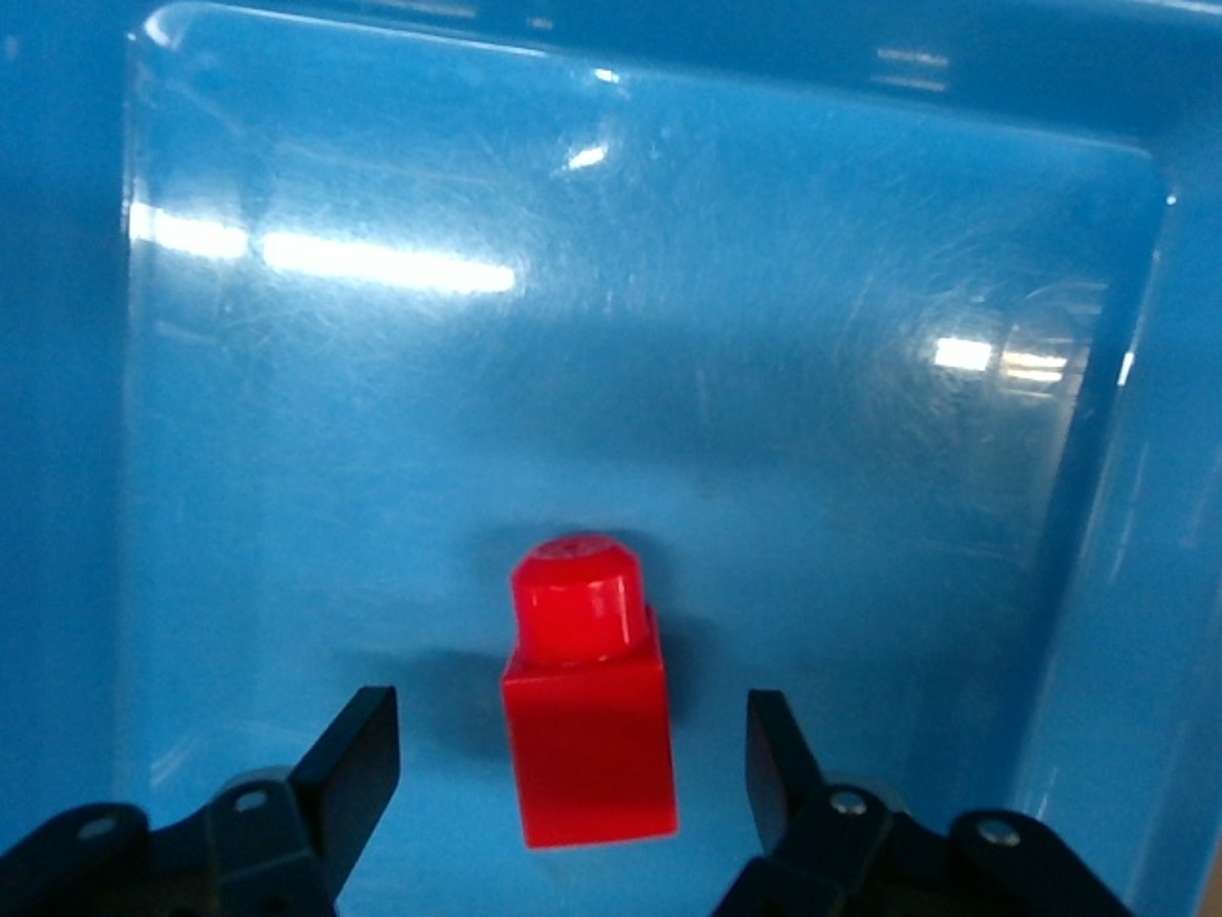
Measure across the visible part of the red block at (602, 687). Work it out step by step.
True size ≈ 3.1 cm
Edge pixels: (502, 699), (665, 681)
Size in the image = √((665 - 502)² + (699 - 681)²) = 164 px
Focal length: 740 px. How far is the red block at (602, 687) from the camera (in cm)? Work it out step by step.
Distance = focal length × true size / size in the image = 740 × 3.1 / 164 = 14.0 cm
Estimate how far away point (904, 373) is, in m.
0.16
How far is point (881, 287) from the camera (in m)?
0.16
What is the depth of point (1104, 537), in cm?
16.3
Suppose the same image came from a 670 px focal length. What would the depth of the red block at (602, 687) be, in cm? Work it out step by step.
Distance = focal length × true size / size in the image = 670 × 3.1 / 164 = 12.7 cm
